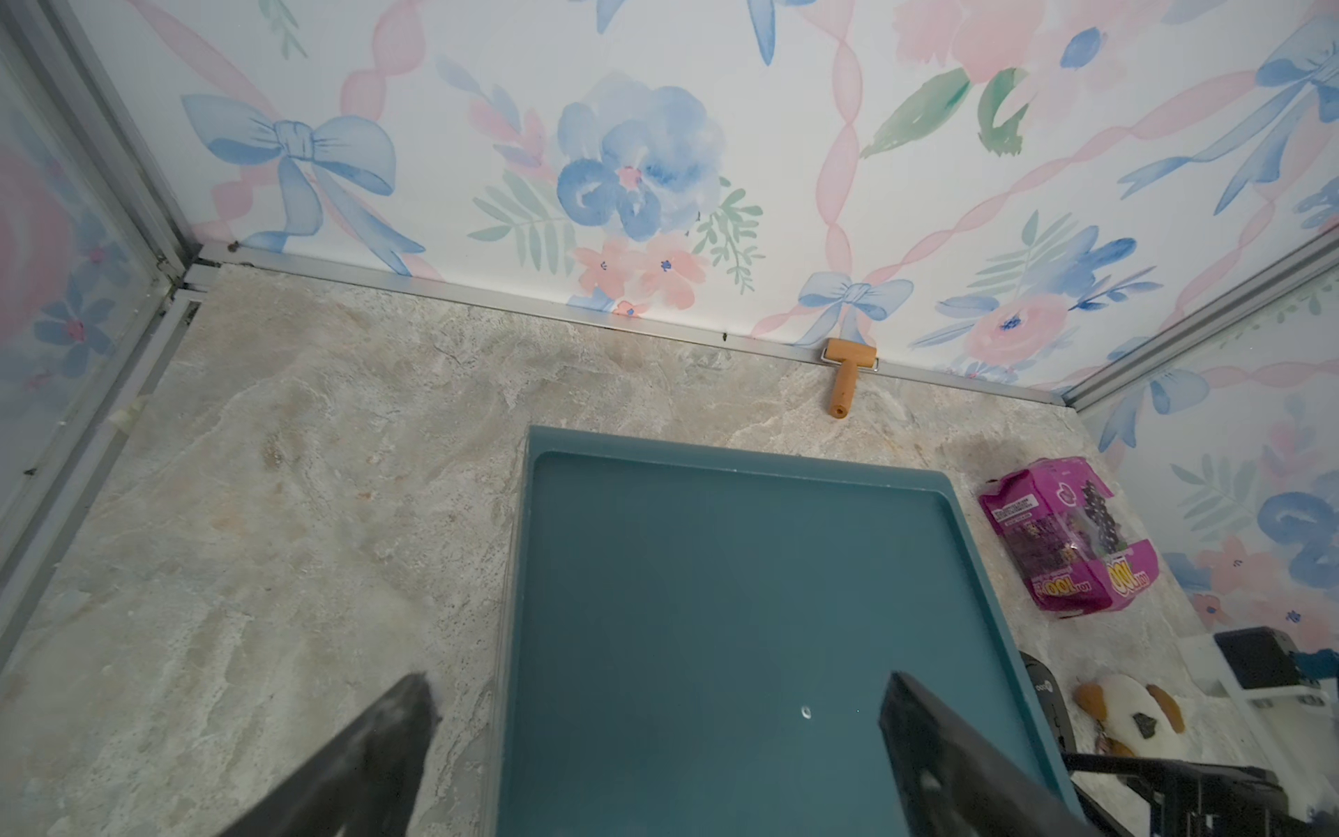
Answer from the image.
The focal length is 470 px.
With respect to the picture, does the brown-and-white plush keychain near <1124, 706> head down or up to reach the purple packet near <1065, 536>?
[A] down
[B] up
Answer: [B]
Is the purple packet near <1065, 536> less wide than 260 millimetres?
[A] No
[B] Yes
Answer: [B]
